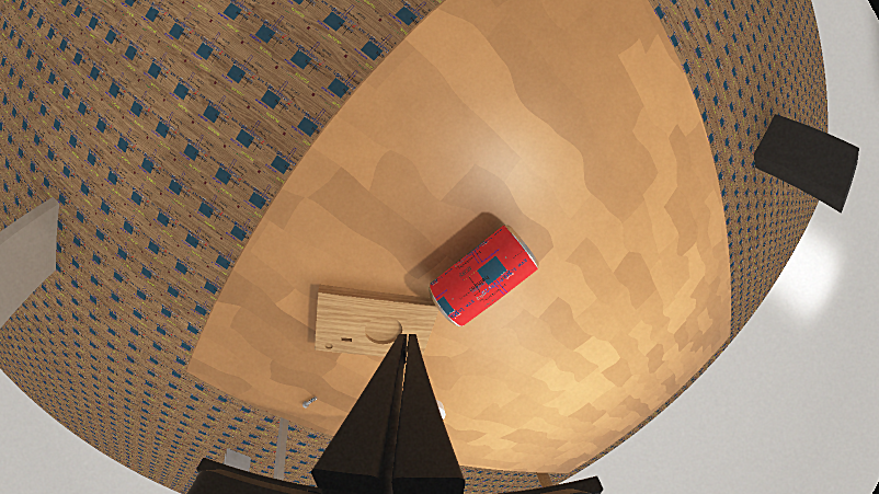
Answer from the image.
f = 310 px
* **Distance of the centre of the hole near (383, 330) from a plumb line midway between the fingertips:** 17 cm
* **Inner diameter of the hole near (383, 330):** 5 cm
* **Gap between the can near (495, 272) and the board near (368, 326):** 1 cm
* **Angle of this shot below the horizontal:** 59°
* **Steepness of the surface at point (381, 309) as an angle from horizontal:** 0°
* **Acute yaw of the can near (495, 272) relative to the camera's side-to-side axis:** 38°
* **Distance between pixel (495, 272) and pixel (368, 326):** 19 cm
